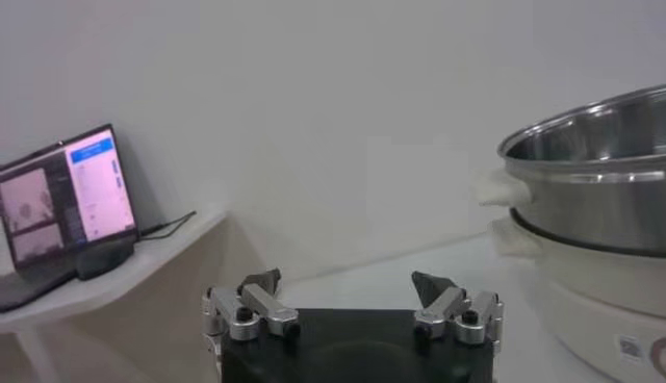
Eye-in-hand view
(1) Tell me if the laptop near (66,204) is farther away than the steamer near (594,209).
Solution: yes
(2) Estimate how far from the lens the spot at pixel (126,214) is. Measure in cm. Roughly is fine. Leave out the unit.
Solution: 72
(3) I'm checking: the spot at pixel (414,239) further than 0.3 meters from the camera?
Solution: yes
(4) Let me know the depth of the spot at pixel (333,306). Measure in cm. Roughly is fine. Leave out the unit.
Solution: 61
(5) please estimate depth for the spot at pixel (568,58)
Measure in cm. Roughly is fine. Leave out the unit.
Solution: 58
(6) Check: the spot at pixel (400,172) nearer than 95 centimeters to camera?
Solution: yes
